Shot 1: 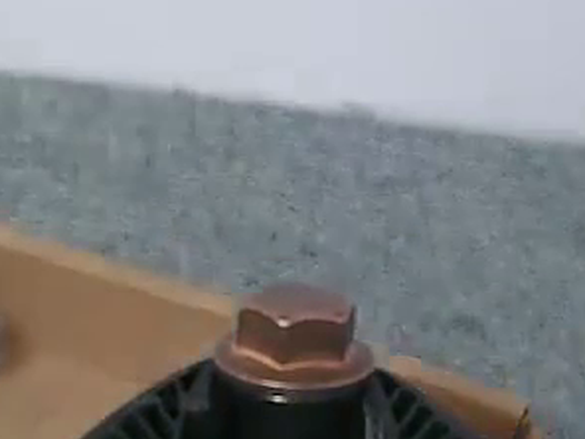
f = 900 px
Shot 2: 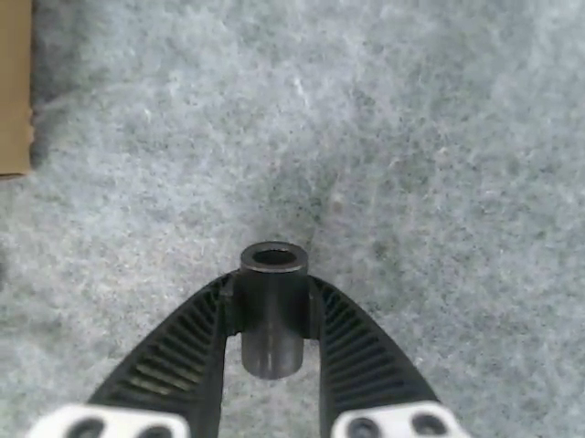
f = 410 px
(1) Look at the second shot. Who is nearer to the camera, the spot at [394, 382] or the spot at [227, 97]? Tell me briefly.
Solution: The spot at [394, 382].
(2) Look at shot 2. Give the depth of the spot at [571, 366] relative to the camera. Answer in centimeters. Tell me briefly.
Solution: Looks like 14.8 cm.
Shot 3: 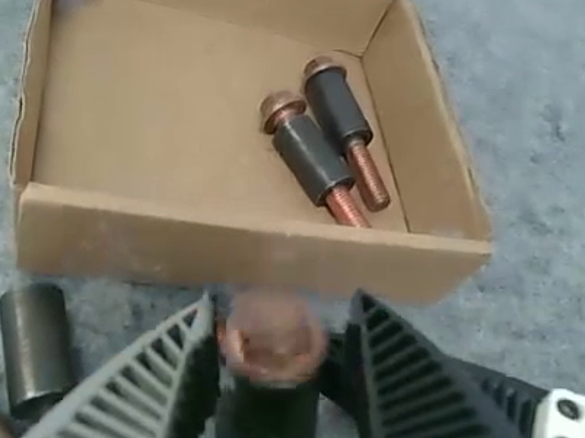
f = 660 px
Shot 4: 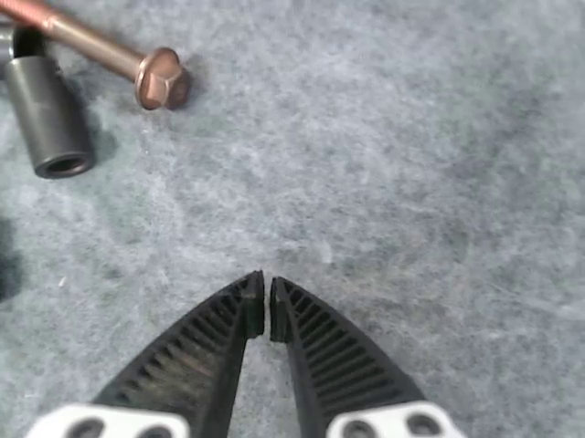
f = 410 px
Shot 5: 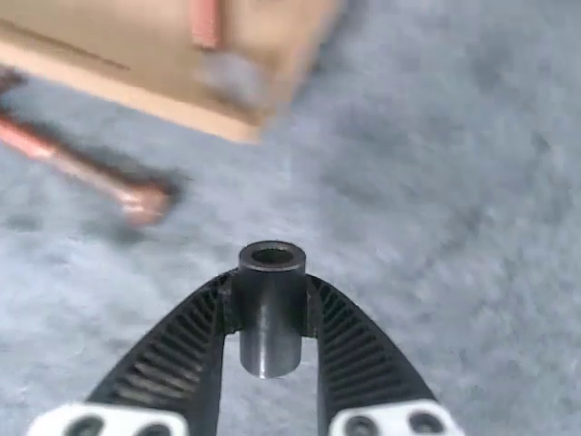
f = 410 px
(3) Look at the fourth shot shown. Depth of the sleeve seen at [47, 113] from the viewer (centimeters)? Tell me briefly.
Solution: Estimated at 14.3 cm.
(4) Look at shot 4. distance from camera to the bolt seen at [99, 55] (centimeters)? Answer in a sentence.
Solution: The camera is 14.7 cm from the bolt seen at [99, 55].
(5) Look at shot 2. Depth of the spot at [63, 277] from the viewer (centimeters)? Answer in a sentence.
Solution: The depth is 14.3 cm.
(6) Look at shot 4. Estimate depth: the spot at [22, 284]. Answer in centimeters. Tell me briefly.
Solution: Looks like 15.0 cm.
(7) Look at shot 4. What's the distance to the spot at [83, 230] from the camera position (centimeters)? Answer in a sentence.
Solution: The spot at [83, 230] sits about 15.4 cm away.
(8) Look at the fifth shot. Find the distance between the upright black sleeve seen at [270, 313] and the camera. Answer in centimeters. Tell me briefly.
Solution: Close to 11.4 cm.
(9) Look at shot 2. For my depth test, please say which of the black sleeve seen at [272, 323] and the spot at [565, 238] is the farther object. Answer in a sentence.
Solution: It's the spot at [565, 238].
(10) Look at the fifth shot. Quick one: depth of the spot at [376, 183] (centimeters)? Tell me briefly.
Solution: 16.3 cm.
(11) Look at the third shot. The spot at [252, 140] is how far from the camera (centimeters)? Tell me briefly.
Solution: 24.4 cm or so.
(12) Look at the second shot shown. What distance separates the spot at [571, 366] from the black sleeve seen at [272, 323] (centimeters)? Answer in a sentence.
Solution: That's roughly 11.3 cm.
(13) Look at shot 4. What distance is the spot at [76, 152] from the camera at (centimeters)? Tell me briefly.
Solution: 14.4 cm from the camera.
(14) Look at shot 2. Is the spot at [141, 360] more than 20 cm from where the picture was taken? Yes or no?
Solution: no
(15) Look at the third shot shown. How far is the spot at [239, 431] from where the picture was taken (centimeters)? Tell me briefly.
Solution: Close to 12.1 cm.
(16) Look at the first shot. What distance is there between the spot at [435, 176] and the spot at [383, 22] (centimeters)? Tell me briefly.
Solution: 6.5 cm or so.
